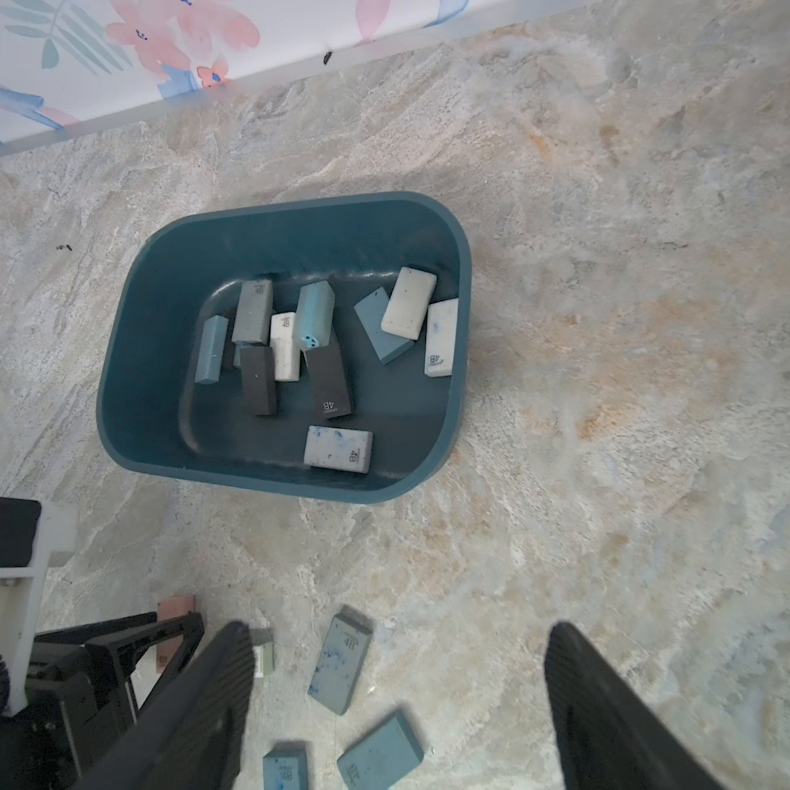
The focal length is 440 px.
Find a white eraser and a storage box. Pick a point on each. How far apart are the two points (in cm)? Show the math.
White eraser: at (338, 450), depth ~ 28.7 cm
Storage box: at (141, 409), depth ~ 31.4 cm
Difference across the image ~ 14.5 cm
Depth difference = 31.4 - 28.7 = 2.7 cm
Total distance = sqrt(difference across the image**2 + depth difference**2) = sqrt(14.5**2 + 2.7**2) = 14.7 cm
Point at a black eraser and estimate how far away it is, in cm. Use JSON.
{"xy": [327, 380], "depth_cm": 29.1}
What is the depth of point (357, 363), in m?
0.31
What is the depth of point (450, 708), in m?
0.25
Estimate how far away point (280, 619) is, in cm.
28.9
